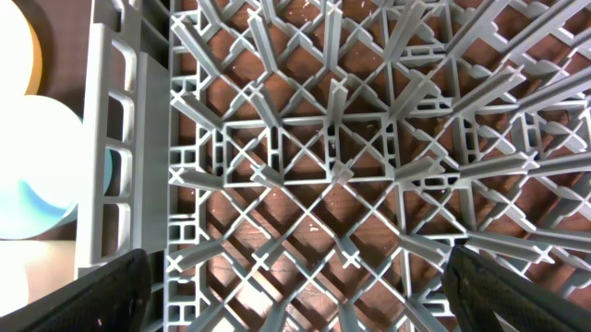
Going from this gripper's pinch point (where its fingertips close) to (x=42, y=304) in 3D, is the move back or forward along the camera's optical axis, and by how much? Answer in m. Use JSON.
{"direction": "back", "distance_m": 0.033}

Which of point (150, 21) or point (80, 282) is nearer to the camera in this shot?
point (80, 282)

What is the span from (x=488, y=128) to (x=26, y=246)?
1.405 feet

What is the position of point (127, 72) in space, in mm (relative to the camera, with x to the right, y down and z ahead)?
(-129, -72, 232)

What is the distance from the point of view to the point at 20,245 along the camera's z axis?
0.276 m

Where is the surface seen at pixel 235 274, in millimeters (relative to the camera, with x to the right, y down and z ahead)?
(-52, 98, 267)

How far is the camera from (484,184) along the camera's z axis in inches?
10.10

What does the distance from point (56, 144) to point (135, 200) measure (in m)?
0.138

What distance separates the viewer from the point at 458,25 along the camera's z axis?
0.885 ft

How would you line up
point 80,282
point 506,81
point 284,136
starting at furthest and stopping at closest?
point 284,136
point 506,81
point 80,282

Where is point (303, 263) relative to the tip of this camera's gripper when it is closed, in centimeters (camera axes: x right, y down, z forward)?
(0.9, 5.1, 16.7)

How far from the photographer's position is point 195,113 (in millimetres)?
221

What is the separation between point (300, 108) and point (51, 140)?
0.802 feet

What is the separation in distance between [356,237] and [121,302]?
208mm

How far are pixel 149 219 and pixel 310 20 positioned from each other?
22.6 cm

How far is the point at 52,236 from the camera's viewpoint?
285 mm

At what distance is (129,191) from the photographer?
222 millimetres

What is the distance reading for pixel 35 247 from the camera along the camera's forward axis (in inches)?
10.82

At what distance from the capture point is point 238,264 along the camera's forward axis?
263 millimetres

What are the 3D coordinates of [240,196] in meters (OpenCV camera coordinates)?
(-0.048, 0.029, 0.274)

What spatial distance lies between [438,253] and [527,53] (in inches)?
8.72

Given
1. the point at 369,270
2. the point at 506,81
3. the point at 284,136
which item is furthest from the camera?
the point at 284,136

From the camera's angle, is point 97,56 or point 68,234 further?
point 68,234

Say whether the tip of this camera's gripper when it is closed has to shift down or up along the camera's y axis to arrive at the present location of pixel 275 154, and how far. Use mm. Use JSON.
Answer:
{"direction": "up", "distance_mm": 44}

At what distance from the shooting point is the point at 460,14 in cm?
26.7

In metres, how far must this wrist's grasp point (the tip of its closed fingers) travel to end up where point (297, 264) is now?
0.168
